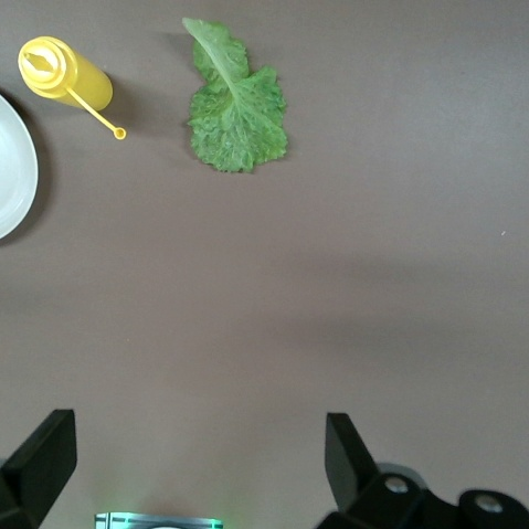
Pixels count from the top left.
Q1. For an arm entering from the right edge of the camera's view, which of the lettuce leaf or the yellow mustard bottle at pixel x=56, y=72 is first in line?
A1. The lettuce leaf

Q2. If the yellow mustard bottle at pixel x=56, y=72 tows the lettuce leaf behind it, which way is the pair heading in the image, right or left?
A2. Left

